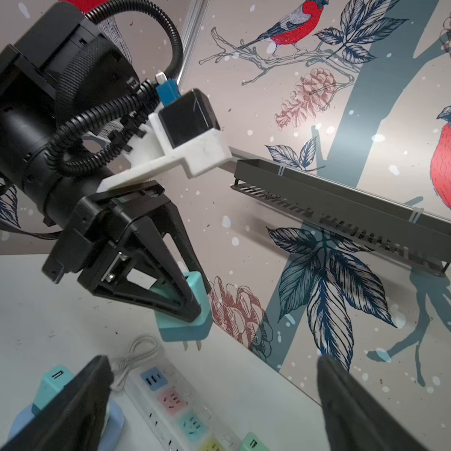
Query: Along the approach vector, what's the offset from the TCP to the teal plug at column 182, row 332?
[a] 79 mm
[b] 38 mm
Result: a
Query: Looking at this frame, should the TCP go left to align with the teal plug at column 182, row 332?
[a] Yes
[b] No
Result: a
